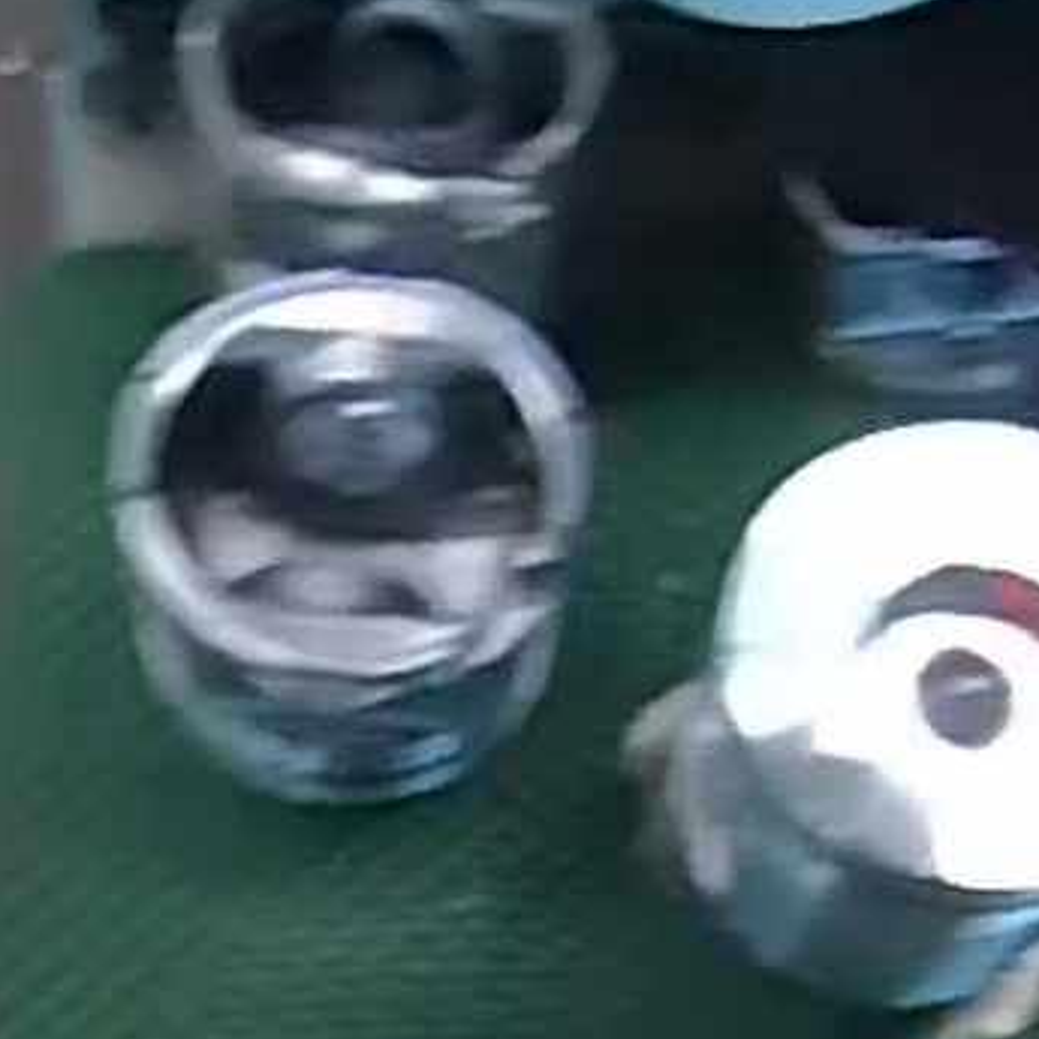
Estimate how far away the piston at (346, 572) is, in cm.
60.9
